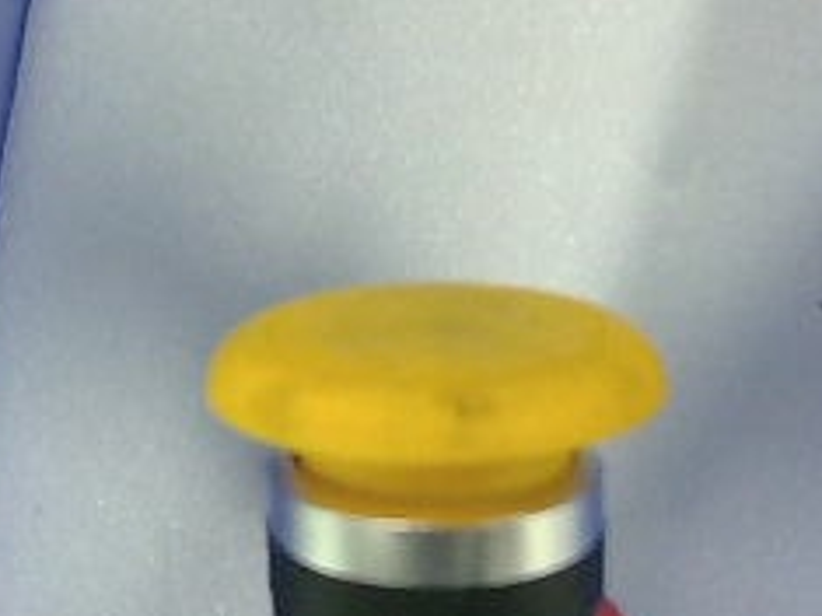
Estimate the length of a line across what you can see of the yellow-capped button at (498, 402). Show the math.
Physical span ≈ 4.4 cm
Endpoints: (211, 402), (662, 402)
Span in pixels = 662 − 211 = 451 px
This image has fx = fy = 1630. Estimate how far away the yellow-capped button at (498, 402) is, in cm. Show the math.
Distance from the camera = focal length × physical span / span in pixels = 1630 × 4.4 / 451 = 15.9 cm
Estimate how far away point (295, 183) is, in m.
0.256
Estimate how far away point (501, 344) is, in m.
0.159
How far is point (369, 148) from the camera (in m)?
0.255
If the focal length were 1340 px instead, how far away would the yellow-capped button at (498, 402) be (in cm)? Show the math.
Distance from the camera = focal length × physical span / span in pixels = 1340 × 4.4 / 451 = 13.1 cm
